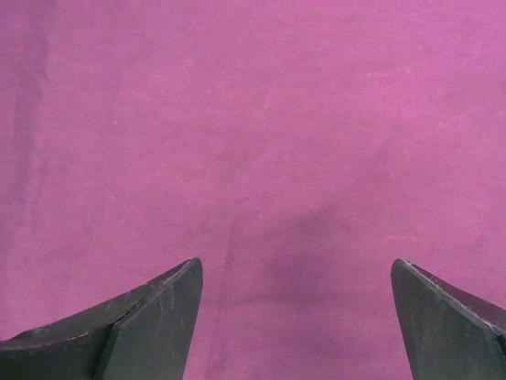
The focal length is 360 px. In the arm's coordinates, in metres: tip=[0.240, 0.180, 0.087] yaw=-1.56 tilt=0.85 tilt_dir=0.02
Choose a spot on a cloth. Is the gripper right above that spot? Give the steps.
Cloth: pixel (299, 146)
Spot straight below the gripper: (299, 251)
Offset right in the image ≈ 0.001 m
Offset up in the image ≈ 0.064 m
Image right, in the arm's axes = (cos(yaw), sin(yaw)) = (cos(-1.56), sin(-1.56)) = (0.011, -1.000)
Image up, in the arm's axes = (-sin(yaw), cos(yaw)) = (1.000, 0.011)
Move = offset right × image right + offset up × image up = 0.001 × (0.011, -1.000) + 0.064 × (1.000, 0.011) = (0.064, 0.000) m
New position = tip + move = (0.240, 0.180) + (0.064, 0.000) = (0.304, 0.180) m
Distance to move = √(0.064² + 0.000²) = 0.064 m
Lined up (within 0.02 m)? 0.064 ≥ 0.02, so no
